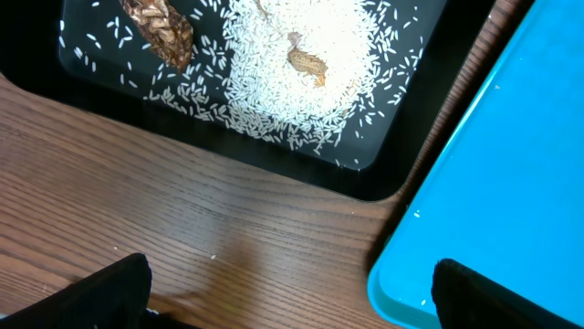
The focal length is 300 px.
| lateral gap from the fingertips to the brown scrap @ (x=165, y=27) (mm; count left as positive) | 78 |
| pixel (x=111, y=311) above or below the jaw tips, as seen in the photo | below |
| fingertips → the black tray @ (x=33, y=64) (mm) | 215 |
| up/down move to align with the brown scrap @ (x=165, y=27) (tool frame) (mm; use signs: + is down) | -68 |
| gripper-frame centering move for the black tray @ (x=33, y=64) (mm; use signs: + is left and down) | [167, -47] |
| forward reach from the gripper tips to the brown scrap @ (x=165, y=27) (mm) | 130 |
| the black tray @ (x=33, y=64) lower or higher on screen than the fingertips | higher |
